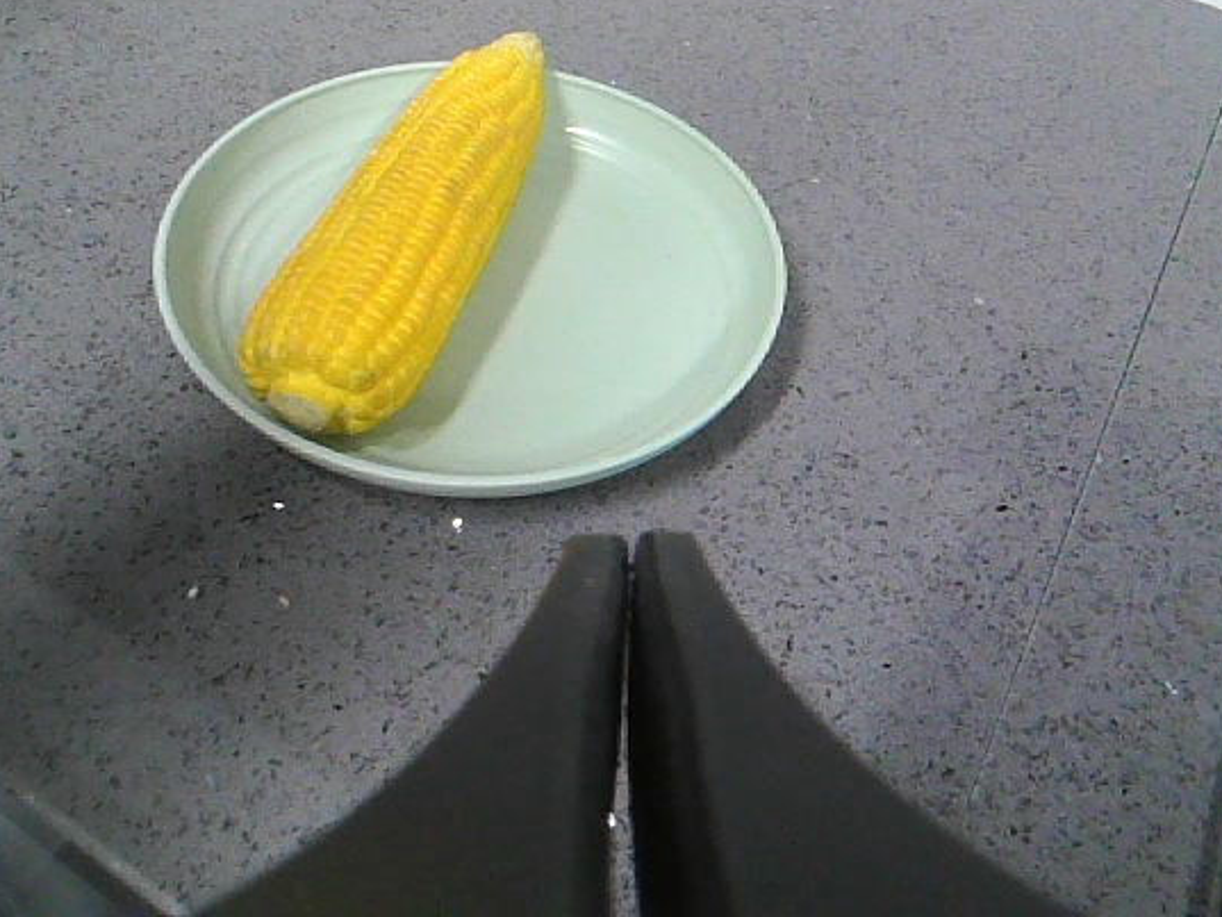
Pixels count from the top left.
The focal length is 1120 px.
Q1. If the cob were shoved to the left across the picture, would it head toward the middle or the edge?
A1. The edge

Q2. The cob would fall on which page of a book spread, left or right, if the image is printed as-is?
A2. Left

